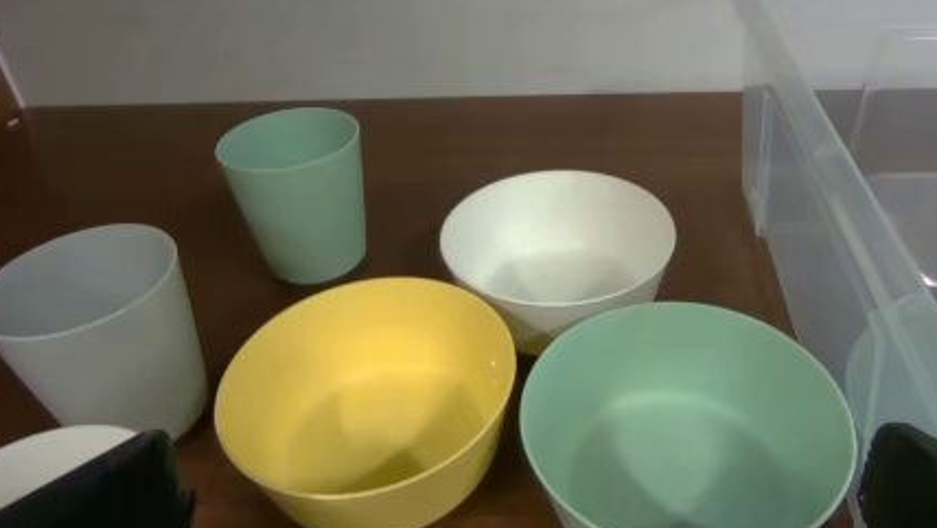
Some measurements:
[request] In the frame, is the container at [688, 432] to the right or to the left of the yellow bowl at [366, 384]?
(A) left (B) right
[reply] (B)
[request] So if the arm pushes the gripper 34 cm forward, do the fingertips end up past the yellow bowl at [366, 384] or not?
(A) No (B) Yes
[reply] (B)
